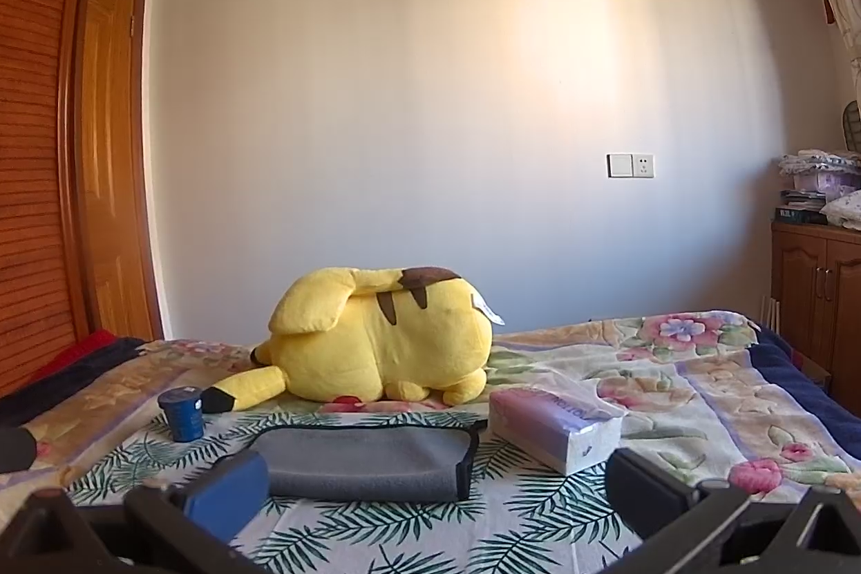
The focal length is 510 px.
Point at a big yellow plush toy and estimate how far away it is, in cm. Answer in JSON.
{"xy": [361, 333], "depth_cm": 81.6}
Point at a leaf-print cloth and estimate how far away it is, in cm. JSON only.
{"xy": [534, 530], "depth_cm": 43.6}
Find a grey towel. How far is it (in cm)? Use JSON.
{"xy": [311, 461], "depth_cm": 56.6}
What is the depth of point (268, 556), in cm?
40.8
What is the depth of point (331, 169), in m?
1.755
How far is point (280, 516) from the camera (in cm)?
47.0
